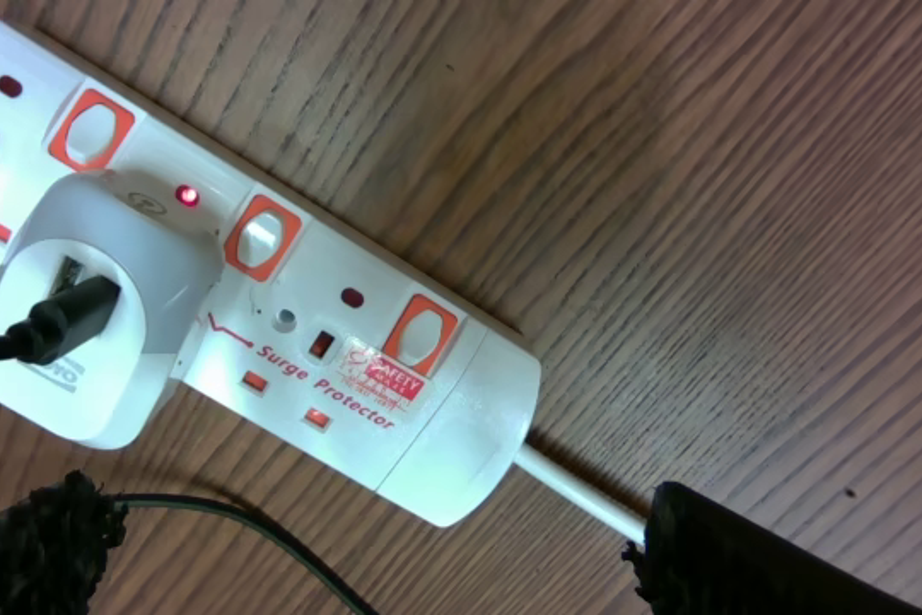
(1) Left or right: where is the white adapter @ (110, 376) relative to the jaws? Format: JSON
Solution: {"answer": "left"}
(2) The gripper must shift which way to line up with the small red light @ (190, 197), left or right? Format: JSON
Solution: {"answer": "left"}
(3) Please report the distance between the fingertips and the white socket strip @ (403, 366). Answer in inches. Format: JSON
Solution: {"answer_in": 2.9}
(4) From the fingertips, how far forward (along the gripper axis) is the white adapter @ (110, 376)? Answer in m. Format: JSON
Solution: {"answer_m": 0.042}
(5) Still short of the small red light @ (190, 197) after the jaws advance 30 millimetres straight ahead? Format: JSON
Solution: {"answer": true}
